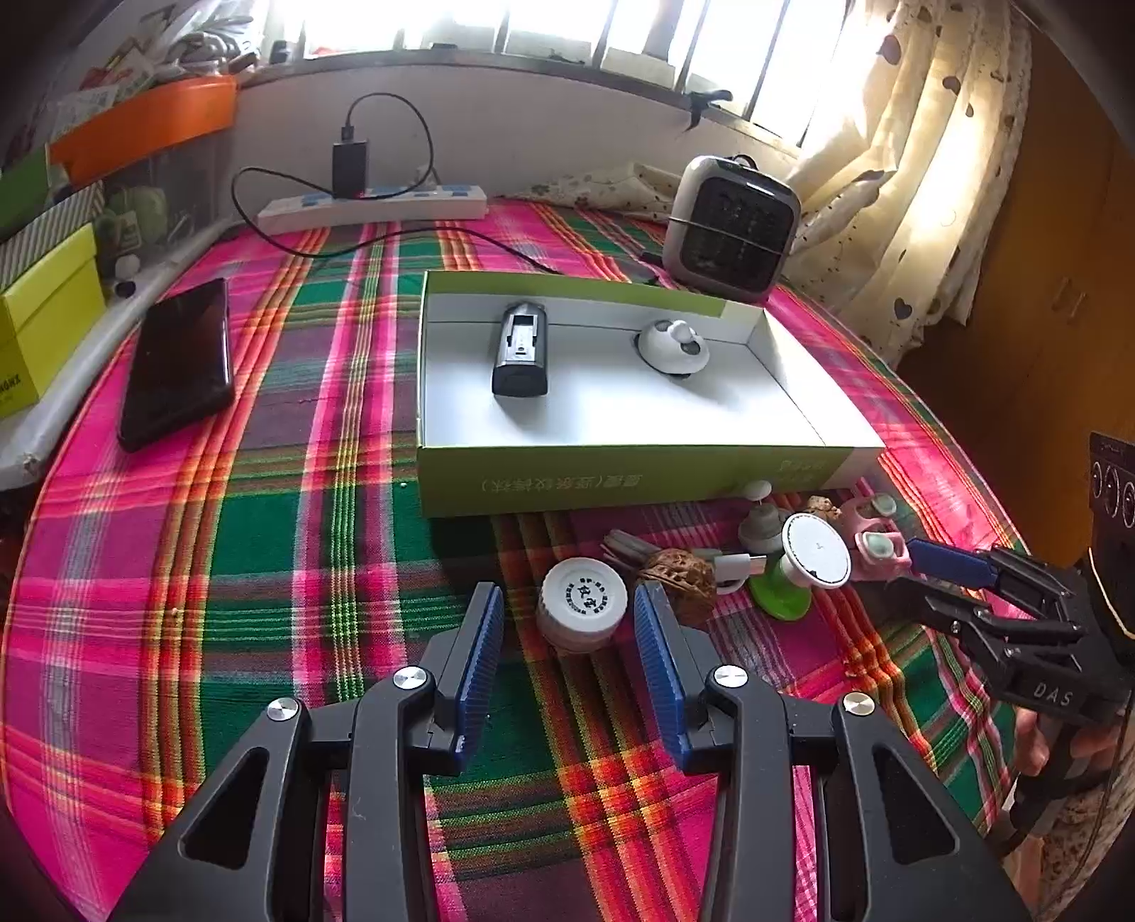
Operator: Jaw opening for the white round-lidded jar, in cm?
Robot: About 2.6 centimeters across.
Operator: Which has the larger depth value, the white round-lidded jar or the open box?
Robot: The open box, by depth.
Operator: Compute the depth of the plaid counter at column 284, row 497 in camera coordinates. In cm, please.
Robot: I'd estimate 14.7 centimeters.
